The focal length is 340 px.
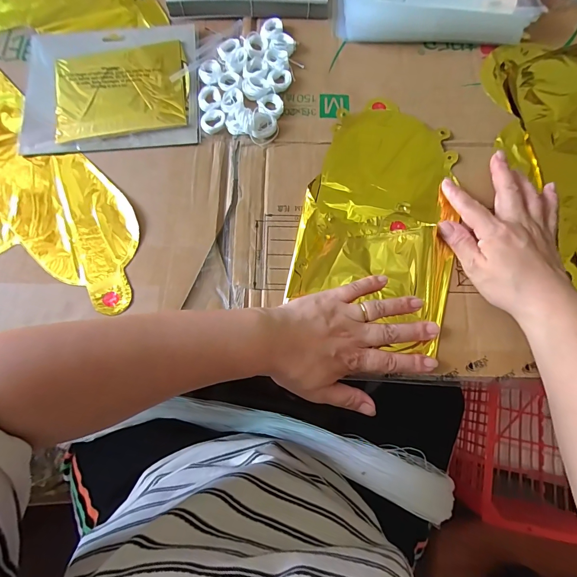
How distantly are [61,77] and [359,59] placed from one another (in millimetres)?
358

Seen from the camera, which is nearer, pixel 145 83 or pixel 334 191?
pixel 334 191

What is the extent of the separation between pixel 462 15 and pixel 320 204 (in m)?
0.29

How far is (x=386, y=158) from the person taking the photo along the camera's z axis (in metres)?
0.37

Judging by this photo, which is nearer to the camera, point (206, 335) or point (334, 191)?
point (206, 335)

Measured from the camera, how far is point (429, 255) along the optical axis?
34.0 cm

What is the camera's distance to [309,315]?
0.989 ft

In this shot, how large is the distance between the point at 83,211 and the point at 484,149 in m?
0.43

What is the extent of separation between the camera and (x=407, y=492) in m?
0.44

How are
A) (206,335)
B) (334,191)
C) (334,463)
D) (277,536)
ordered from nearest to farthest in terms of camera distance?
1. (206,335)
2. (277,536)
3. (334,191)
4. (334,463)

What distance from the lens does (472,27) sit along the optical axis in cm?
40.2

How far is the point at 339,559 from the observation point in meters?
0.23

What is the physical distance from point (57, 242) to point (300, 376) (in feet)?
0.94

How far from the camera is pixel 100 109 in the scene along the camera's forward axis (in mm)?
388

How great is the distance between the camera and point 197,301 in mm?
337

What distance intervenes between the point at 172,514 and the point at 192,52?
48.0 cm

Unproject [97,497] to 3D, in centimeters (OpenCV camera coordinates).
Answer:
(-24.8, 27.1, 44.1)

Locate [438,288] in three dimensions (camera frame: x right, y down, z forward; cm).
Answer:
(14.8, 0.0, 33.5)

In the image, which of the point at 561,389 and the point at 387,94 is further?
the point at 387,94

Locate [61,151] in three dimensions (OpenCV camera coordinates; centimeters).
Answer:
(-25.3, -15.3, 37.8)

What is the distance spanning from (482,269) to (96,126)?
43.3 cm

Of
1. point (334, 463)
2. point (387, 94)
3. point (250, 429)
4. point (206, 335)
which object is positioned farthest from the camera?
point (250, 429)

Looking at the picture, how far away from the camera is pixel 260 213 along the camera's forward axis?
1.177ft
